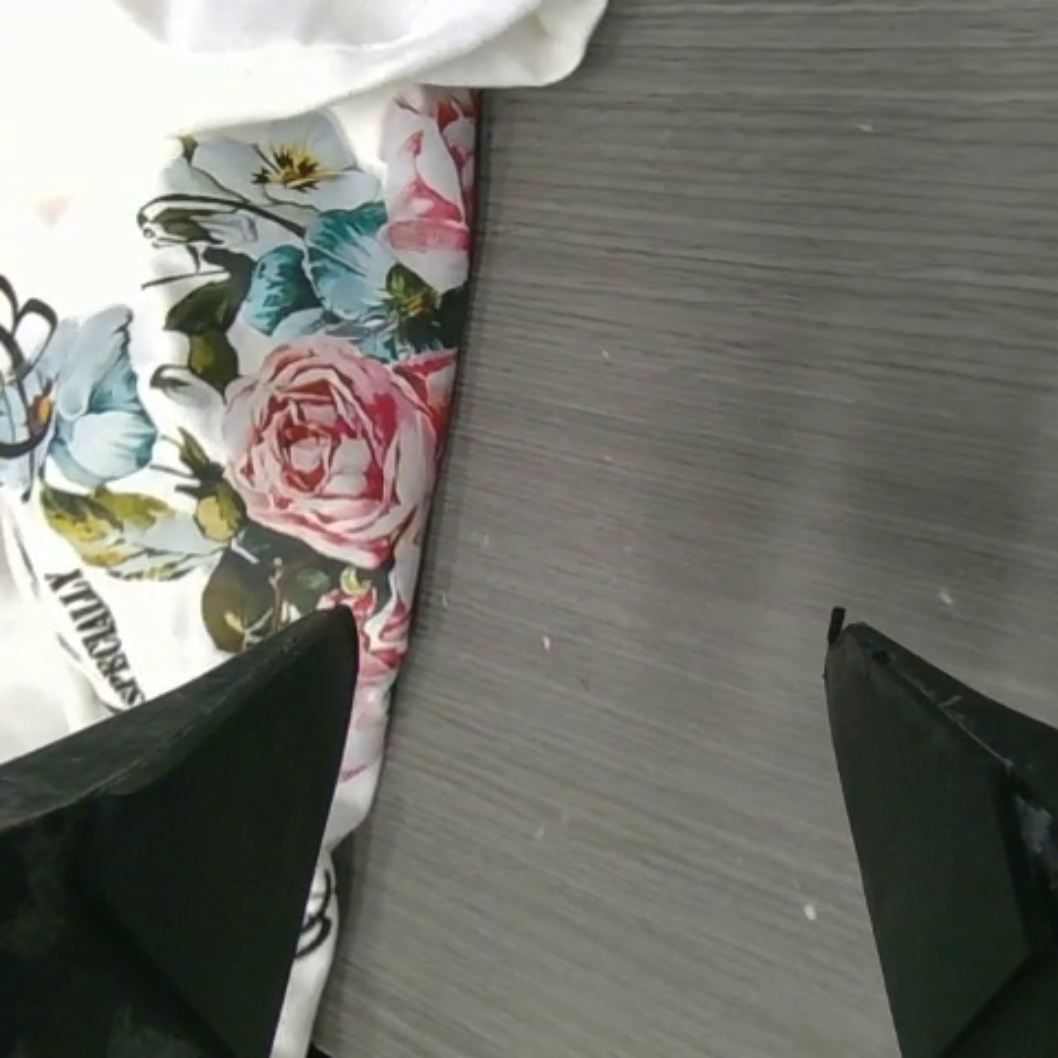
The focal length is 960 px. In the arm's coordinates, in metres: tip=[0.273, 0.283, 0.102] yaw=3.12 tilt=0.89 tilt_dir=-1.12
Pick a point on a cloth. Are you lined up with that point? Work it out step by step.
Cloth: pixel (89, 314)
Where the gripper would land if lowered vertically: (772, 568)
Error right in the image ≈ -0.155 m
Error up in the image ≈ 0.059 m
Image right, in the arm's axes = (cos(yaw), sin(yaw)) = (cos(3.12), sin(3.12)) = (-1.000, 0.022)
Image up, in the arm's axes = (-sin(yaw), cos(yaw)) = (-0.022, -1.000)
Move = error right * image right + error up * image up = -0.155 * (-1.000, 0.022) + 0.059 * (-0.022, -1.000) = (0.154, -0.062) m
New position = tip + move = (0.273, 0.283) + (0.154, -0.062) = (0.427, 0.221) m
Length of the move = sqrt(0.154^2 + (-0.062)^2) = 0.166 m
Lined up (within 0.02 m)? 0.166 >= 0.02, so no
